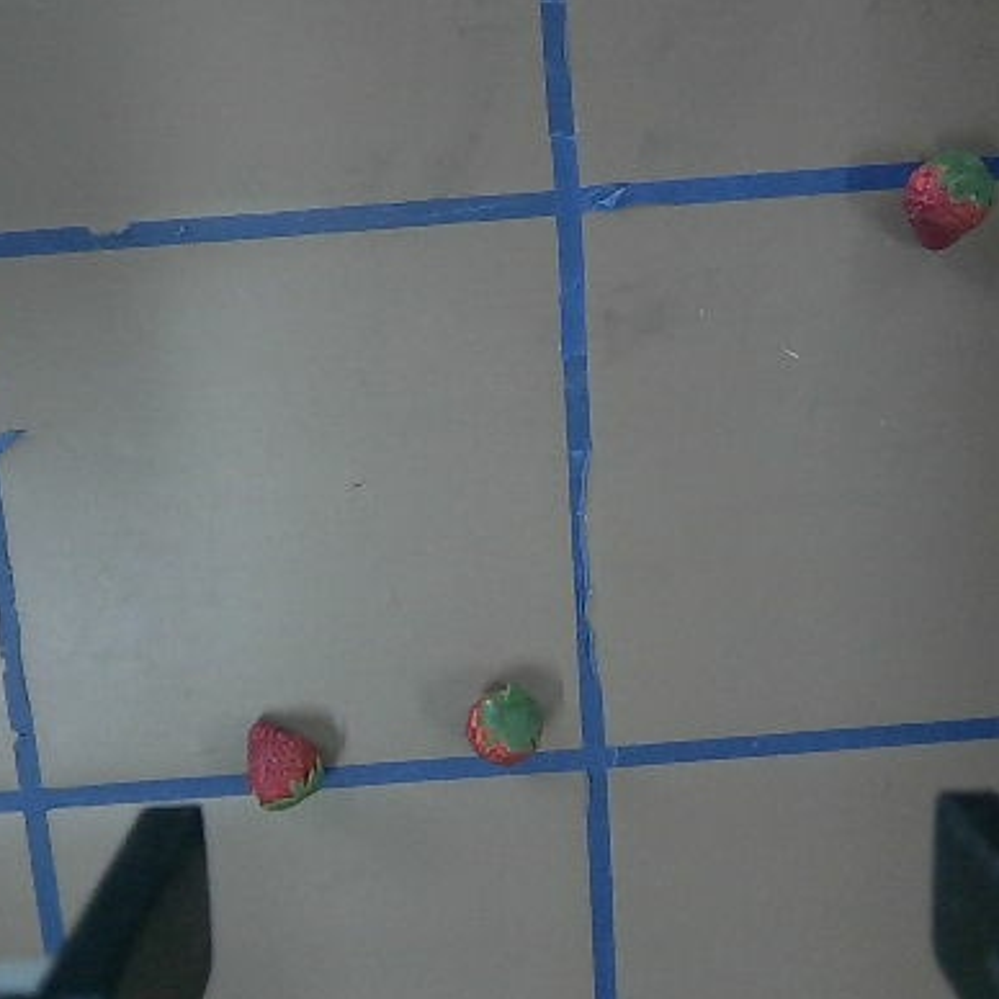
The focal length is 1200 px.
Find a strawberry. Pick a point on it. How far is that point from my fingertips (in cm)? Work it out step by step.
Where the fingertips would meet: at (563, 825), depth ≈ 16.0 cm
Strawberry: at (951, 186), depth ≈ 44.5 cm
Forward = object depth − fingertip depth = 44.5 − 16.0 = 28.5 cm
Right of the fingertips ≈ 16.6 cm
Down from the fingertips ≈ -13.5 cm
Straight-line distance = √(forward² + right² + down²) = √(28.5² + 16.6² + (-13.5)²) = 35.6 cm
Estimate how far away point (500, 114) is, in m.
0.466
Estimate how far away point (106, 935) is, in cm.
11.5
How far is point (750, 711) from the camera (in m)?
0.519
